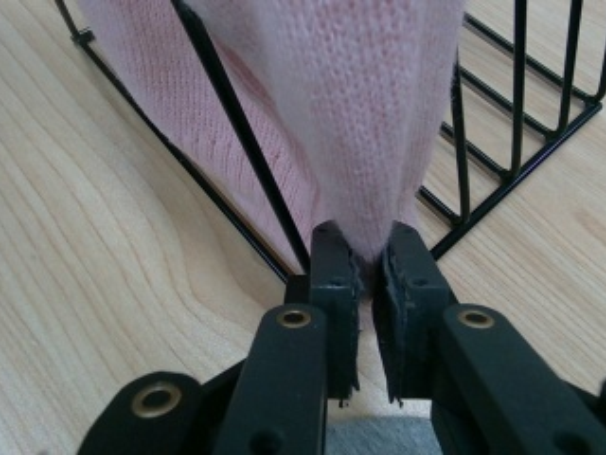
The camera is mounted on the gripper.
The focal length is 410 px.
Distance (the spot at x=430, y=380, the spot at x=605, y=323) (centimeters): 10.5
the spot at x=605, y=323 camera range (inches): 5.4
